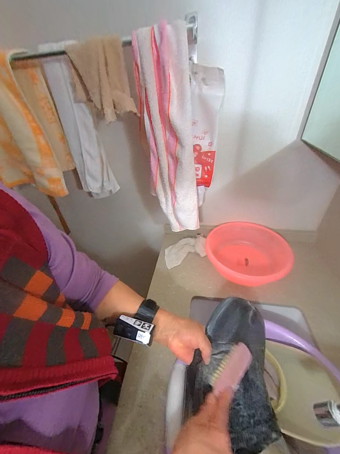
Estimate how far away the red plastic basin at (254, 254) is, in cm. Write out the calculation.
Endpoints: (206, 253), (293, 253)
Physical size ≈ 28.5 cm
Apparent size = 293 - 206 = 87 px
Focal length ≈ 180 px
Distance = focal length * physical size / apparent size = 180 * 28.5 / 87 = 59.0 cm
